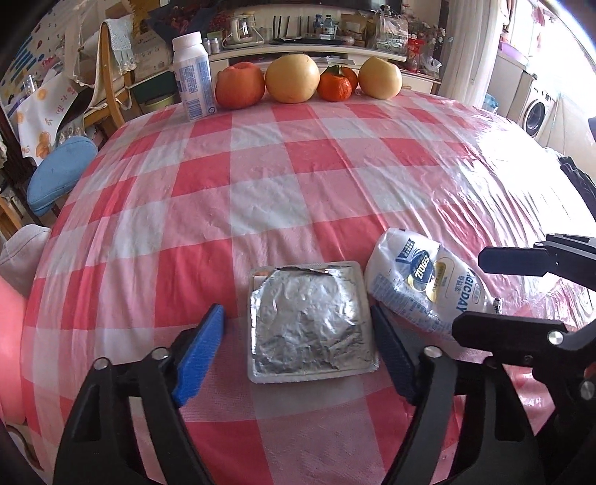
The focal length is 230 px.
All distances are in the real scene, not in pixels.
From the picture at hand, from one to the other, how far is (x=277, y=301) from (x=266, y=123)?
22.8cm

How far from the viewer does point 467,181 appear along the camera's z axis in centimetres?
20.0

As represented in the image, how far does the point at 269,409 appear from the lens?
9.3 centimetres

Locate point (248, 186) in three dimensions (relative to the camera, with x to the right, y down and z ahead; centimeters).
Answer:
(-4.2, -5.0, 18.2)

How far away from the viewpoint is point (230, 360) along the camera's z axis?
10.7 centimetres

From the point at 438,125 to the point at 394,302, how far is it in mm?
332

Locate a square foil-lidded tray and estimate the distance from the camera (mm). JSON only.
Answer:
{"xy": [310, 322], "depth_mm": 109}

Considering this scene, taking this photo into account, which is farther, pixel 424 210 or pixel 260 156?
pixel 260 156

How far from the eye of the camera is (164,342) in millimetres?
109

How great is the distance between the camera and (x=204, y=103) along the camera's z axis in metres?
0.26

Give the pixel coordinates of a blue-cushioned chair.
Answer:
[60, 174]

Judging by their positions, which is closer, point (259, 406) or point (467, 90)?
point (259, 406)

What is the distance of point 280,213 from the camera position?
0.540ft

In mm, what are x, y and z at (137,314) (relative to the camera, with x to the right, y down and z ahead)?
(-105, 44, 117)

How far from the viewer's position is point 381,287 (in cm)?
11.7

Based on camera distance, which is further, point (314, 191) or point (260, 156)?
point (260, 156)

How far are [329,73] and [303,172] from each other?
0.733 ft

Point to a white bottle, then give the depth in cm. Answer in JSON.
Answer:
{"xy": [191, 77], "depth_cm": 21.7}

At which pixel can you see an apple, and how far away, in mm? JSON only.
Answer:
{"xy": [240, 85], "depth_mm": 248}

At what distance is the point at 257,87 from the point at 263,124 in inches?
2.99

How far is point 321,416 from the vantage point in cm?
9.1
